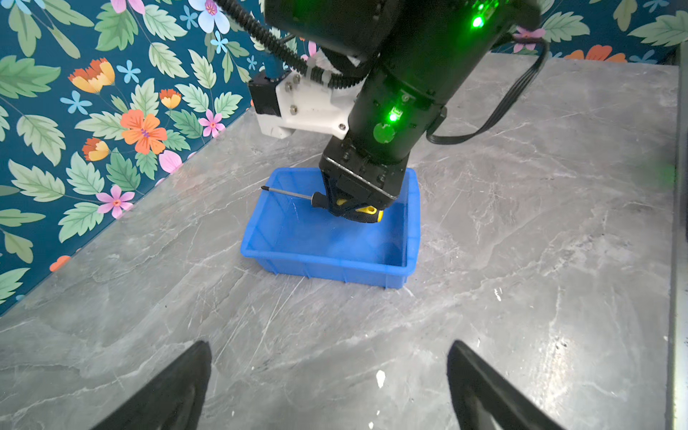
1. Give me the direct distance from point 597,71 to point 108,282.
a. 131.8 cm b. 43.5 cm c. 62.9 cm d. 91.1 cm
d
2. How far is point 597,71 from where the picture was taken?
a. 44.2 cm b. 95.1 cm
a
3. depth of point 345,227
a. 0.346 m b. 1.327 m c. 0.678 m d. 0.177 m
a
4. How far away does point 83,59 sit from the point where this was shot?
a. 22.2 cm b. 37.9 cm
b
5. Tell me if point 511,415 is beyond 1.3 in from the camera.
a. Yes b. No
a
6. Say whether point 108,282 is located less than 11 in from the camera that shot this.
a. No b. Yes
a
